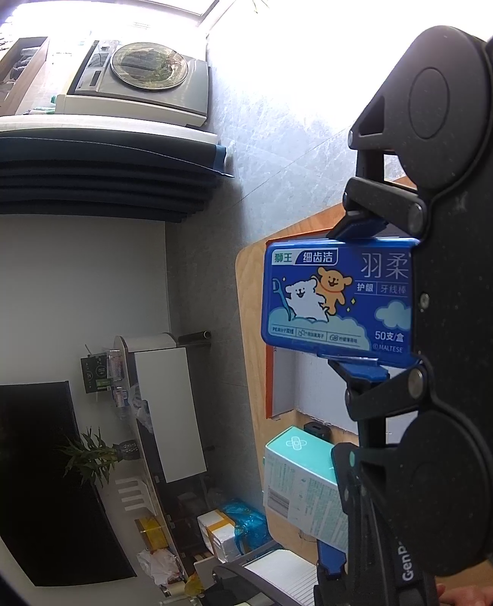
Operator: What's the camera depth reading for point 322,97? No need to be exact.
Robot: 73 centimeters
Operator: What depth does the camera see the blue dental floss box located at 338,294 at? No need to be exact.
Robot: 12 centimeters
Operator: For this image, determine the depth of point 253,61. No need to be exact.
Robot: 100 centimeters
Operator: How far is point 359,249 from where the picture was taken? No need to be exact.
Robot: 11 centimeters
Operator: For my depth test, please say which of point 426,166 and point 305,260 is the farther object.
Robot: point 305,260
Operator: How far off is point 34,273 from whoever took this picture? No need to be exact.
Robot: 108 centimeters
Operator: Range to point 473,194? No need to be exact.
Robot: 4 centimeters
